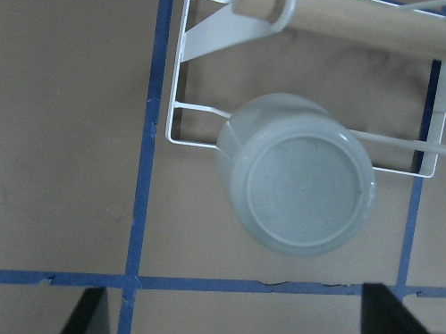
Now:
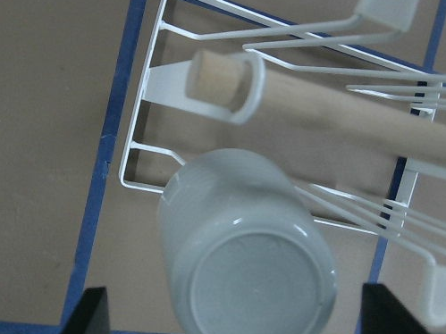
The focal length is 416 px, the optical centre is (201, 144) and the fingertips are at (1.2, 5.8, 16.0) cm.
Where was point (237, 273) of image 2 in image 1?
[285, 175]
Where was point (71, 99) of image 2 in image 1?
[117, 68]
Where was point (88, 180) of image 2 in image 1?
[139, 141]
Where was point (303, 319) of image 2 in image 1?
[347, 208]
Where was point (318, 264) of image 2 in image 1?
[354, 159]
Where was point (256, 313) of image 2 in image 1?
[306, 207]
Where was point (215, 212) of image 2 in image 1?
[261, 126]
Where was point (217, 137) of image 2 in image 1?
[253, 91]
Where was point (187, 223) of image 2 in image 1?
[237, 142]
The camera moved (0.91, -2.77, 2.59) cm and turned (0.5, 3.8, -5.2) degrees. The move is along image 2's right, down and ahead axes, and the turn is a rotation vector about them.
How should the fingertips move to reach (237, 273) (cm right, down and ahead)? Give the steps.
Same point in image 1: (285, 175)
Lens distortion: small
Without the rotation = (285, 175) rotated by (-0.5, -3.8, 5.2) degrees = (253, 184)
Shift in y = 184 - 273 = -89 px
Pixels from centre = 184 - 144 = 40 px
Depth = (focal length * move down - pixels from centre * move ahead) / shift = (416 * (-2.77) - 40 * 2.59) / (-89) = (-1152.32 - 103.6) / (-89) = -1255.92 / (-89) = 14.1 cm
Right of the camera = (x - centre x) * depth / focal length = (237 - 201) * 14.1 / 416 = 1.2 cm
Down from the camera = (y - centre y) * depth / focal length = (273 - 144) * 14.1 / 416 = 4.4 cm
Offset = (right, down, depth) - fingertips = (1.2, 4.4, 14.1) - (1.2, 5.8, 16.0) = (0.0, -1.4, -1.9) cm
Between the fingers? maybe
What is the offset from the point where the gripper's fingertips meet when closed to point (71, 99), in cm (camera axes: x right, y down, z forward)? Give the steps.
Same point in image 1: (117, 68)
Lens distortion: small
Without the rotation = (117, 68) rotated by (-0.5, -3.8, 5.2) degrees = (95, 62)
Shift in y = 62 - 99 = -37 px
Pixels from centre = 62 - 144 = -82 px
Depth = (focal length * move down - pixels from centre * move ahead) / shift = (416 * (-2.77) - (-82) * 2.59) / (-37) = (-1152.32 - (-212.38)) / (-37) = -939.94 / (-37) = 25.4 cm
Right of the camera = (x - centre x) * depth / focal length = (71 - 201) * 25.4 / 416 = -7.9 cm
Down from the camera = (y - centre y) * depth / focal length = (99 - 144) * 25.4 / 416 = -2.7 cm
Offset = (right, down, depth) - fingertips = (-7.9, -2.7, 25.4) - (1.2, 5.8, 16.0) = (-9.1, -8.5, 9.4) cm
Between the fingers? no
